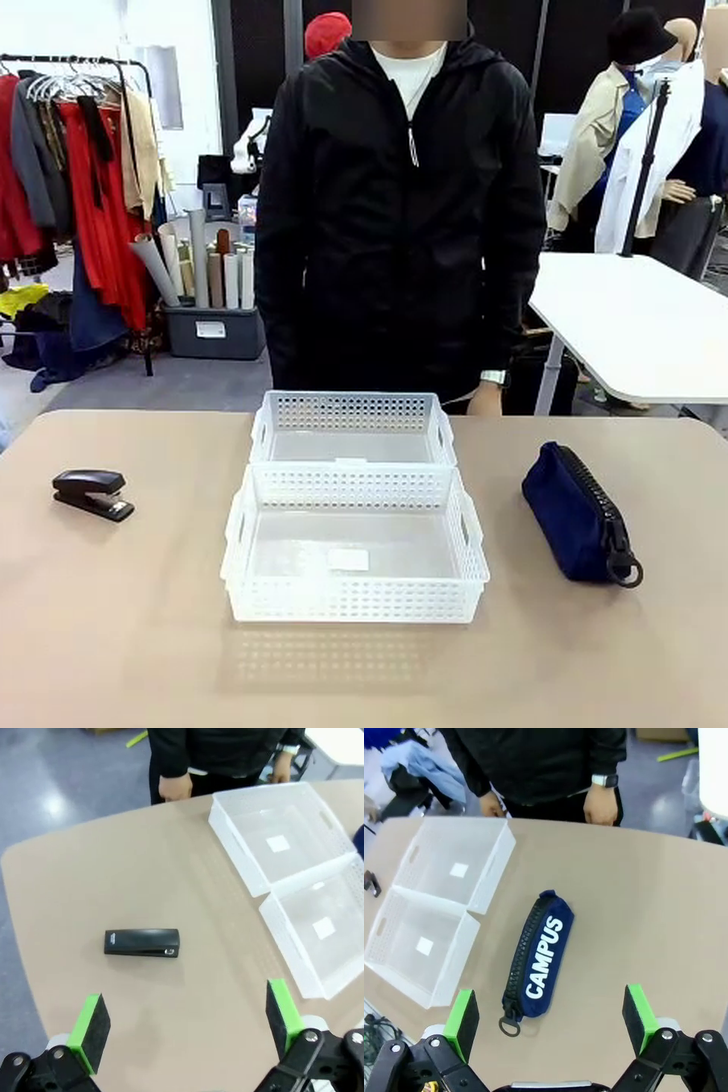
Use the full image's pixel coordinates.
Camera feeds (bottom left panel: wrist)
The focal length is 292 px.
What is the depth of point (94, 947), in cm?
45.8
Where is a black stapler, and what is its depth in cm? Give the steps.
Position in the image: (142, 942)
Opposite edges: (104, 943), (179, 943)
Apparent span = 179 - 104 = 75 px
Real span ≈ 11.2 cm
Distance from the camera = focal length * real span / apparent span = 292 * 11.2 / 75 = 43.6 cm
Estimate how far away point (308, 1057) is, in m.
0.076
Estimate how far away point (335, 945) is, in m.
0.534
